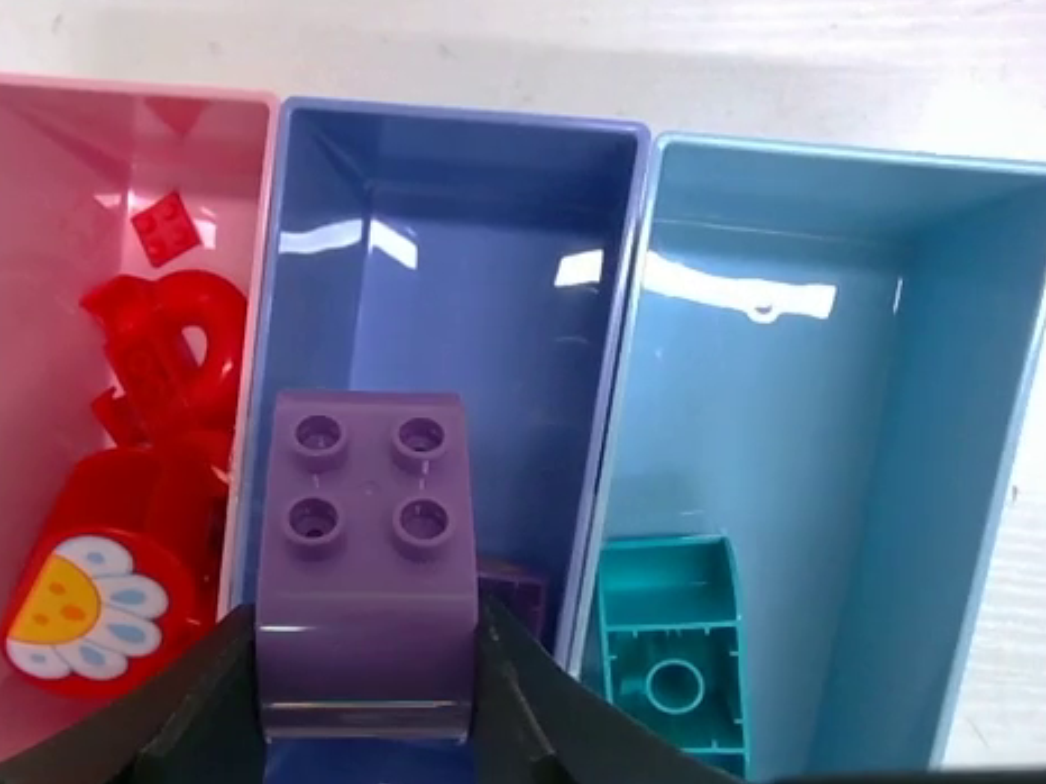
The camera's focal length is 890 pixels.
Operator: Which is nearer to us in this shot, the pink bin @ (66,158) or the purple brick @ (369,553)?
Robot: I'd say the purple brick.
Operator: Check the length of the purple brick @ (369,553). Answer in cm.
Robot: It comes to about 5.9 centimetres.
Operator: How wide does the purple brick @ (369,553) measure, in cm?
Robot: It measures about 3.3 centimetres.
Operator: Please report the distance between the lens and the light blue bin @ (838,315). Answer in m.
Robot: About 0.226 metres from the camera.
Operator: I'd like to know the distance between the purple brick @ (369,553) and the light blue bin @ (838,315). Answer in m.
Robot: Roughly 0.156 metres in a straight line.
